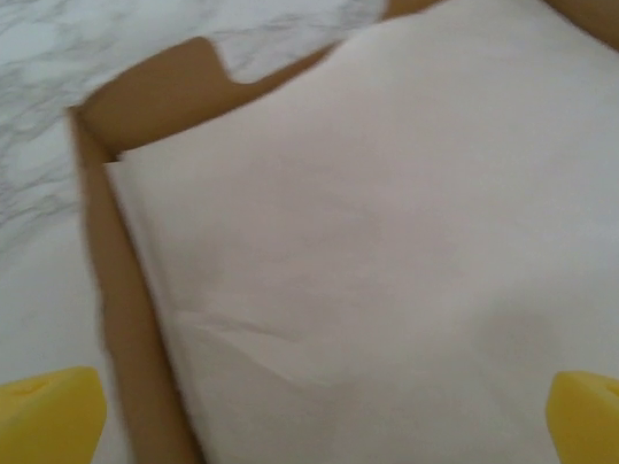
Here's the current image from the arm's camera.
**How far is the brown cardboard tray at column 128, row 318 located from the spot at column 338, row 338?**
0.063 m

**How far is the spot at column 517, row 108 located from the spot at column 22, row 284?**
0.218 m

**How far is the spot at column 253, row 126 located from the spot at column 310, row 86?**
0.030 m

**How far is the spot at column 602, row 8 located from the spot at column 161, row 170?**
0.189 m

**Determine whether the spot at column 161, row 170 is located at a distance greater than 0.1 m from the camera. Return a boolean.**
true

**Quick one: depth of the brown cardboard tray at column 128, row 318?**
0.135 m

